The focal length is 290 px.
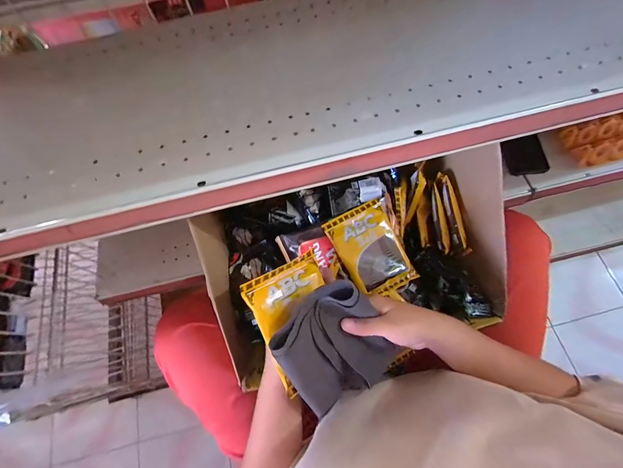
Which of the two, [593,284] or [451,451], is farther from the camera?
[593,284]

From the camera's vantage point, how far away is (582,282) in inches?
42.85

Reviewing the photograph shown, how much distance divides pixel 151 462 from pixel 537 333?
3.836 ft

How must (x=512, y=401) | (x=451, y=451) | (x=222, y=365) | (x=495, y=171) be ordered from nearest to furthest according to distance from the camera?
(x=451, y=451) → (x=512, y=401) → (x=495, y=171) → (x=222, y=365)

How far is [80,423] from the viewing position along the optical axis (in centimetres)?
102.3

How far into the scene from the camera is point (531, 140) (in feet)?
1.929

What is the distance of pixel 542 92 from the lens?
1.097ft

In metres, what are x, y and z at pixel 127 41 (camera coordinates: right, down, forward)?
(-0.389, -0.407, 0.608)

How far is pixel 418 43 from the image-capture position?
0.359 metres

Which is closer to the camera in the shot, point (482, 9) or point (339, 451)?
point (339, 451)

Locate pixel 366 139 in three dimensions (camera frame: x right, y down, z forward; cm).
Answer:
(6.3, -10.8, 32.9)

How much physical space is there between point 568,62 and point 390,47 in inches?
8.08

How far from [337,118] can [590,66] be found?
11.81 inches

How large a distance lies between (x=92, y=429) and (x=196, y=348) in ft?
3.315

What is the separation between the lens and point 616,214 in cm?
101.4

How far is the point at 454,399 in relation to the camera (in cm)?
28.7

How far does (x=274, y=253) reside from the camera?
0.426m

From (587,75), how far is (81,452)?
1.617 metres

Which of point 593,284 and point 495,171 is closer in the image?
point 495,171

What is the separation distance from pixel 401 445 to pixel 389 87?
367 millimetres

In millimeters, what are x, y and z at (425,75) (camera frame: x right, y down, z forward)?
(137, -189, 344)

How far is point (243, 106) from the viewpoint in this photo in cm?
34.5

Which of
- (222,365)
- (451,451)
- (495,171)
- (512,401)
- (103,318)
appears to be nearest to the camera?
(451,451)
